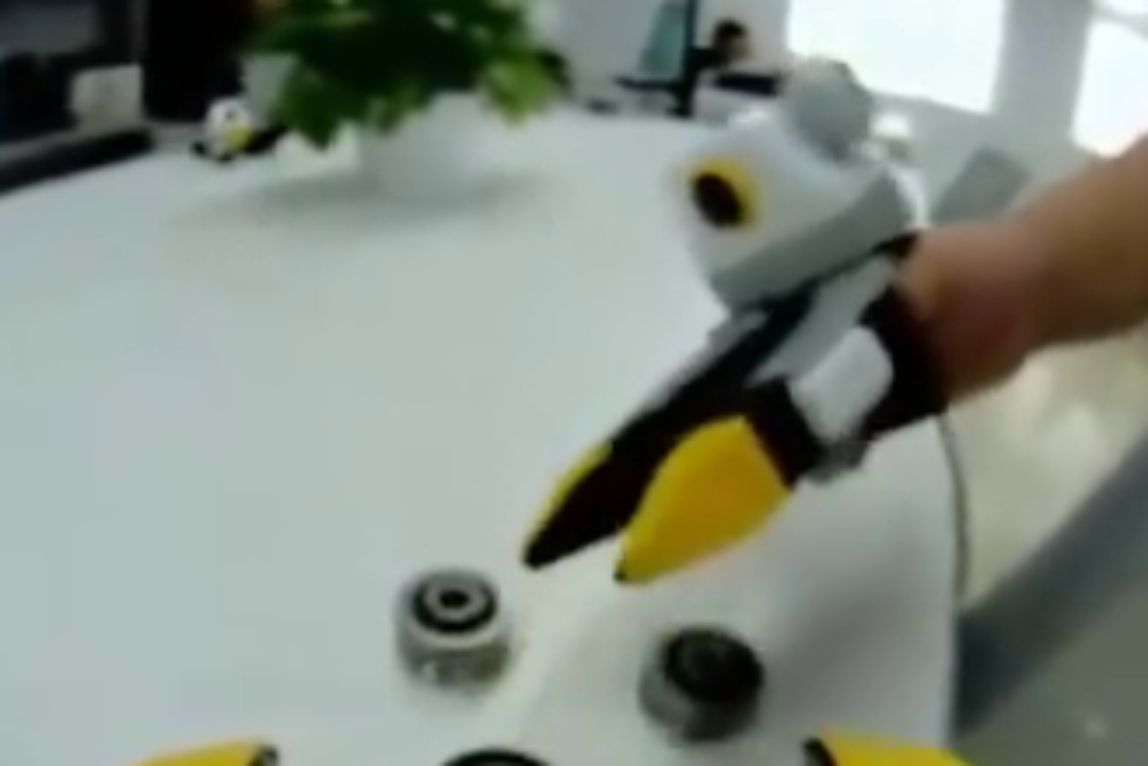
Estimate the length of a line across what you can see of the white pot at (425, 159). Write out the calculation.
Real size ~ 14.8 cm
Opposite edges: (367, 179), (484, 131)
Size in pixels = sqrt((484 - 367)**2 + (179 - 131)**2) = 126 px
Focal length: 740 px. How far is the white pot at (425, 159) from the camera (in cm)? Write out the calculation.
Distance from the camera = focal length * real size / size in pixels = 740 * 14.8 / 126 = 86.9 cm
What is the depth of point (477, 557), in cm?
30.5
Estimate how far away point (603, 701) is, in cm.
24.1
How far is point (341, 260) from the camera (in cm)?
63.0
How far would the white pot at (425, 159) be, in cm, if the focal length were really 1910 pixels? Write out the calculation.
Distance from the camera = focal length * real size / size in pixels = 1910 * 14.8 / 126 = 224.3 cm
